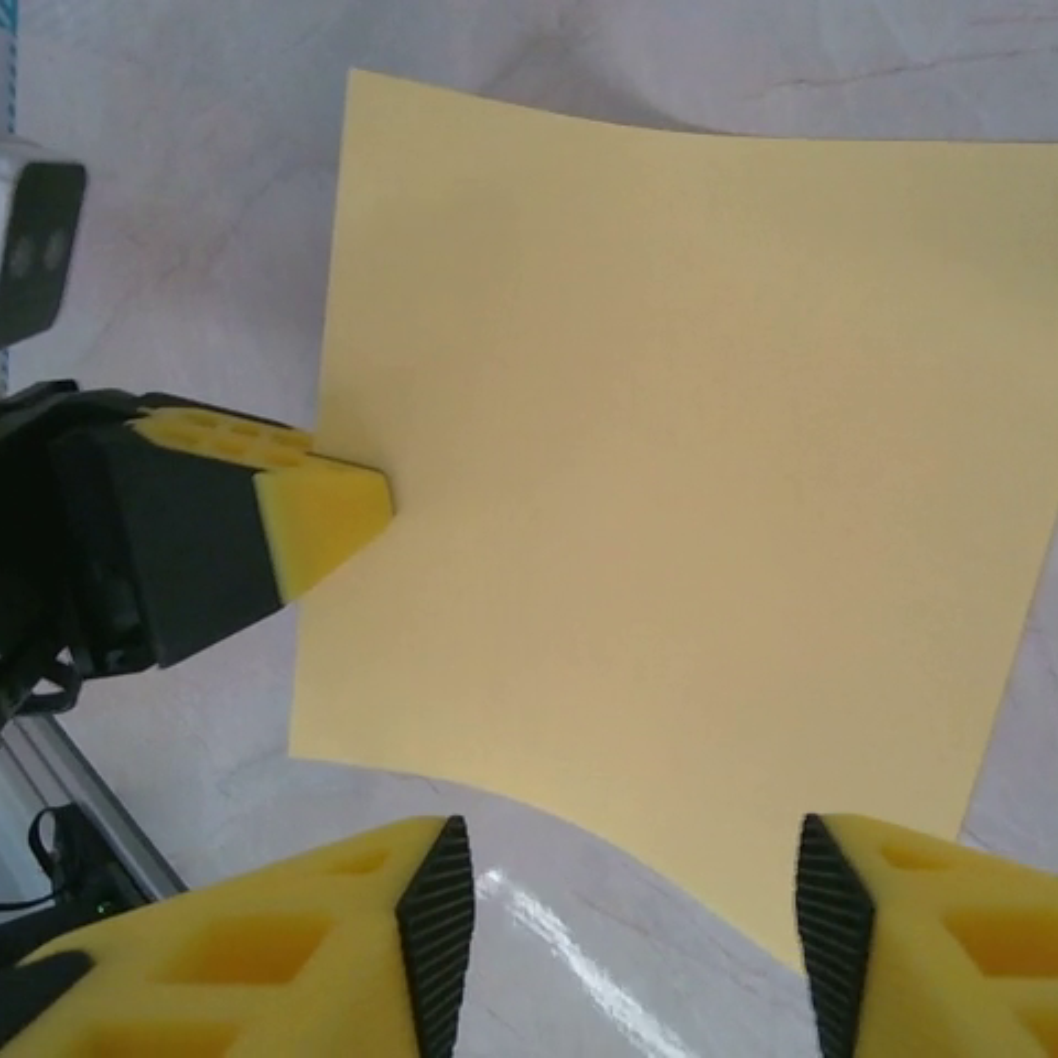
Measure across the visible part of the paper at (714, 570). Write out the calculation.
Actual size: about 19.1 cm
Endpoints: (684, 887), (755, 139)
Apparent size = sqrt((755 - 684)^2 + (887 - 139)^2) = 751 px
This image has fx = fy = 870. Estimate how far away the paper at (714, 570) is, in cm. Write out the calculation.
Distance from the camera = focal length * actual size / apparent size = 870 * 19.1 / 751 = 22.1 cm
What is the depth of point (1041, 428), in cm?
16.8
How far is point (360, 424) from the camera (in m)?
0.249
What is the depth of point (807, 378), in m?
0.199
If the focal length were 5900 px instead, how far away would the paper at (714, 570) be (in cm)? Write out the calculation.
Distance from the camera = focal length * actual size / apparent size = 5900 * 19.1 / 751 = 150.1 cm
